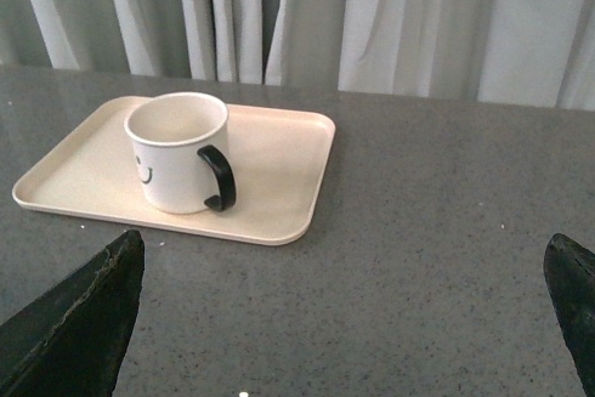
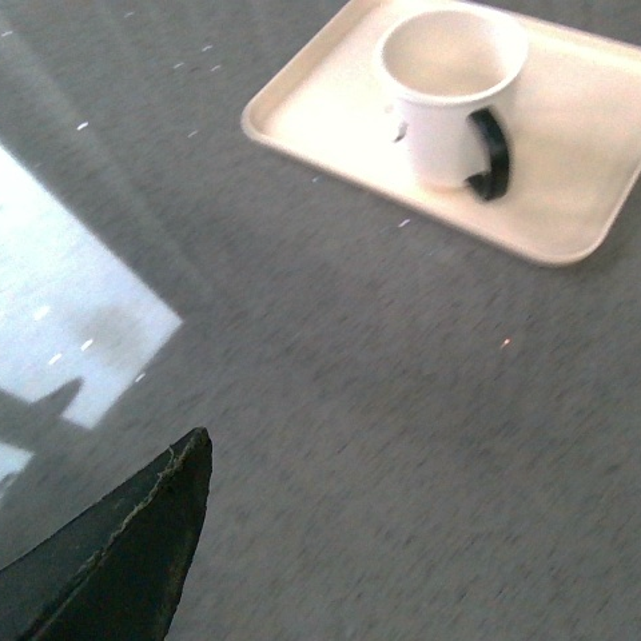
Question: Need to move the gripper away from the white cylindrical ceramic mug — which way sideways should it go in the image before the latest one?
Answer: right

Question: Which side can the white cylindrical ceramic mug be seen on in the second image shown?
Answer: right

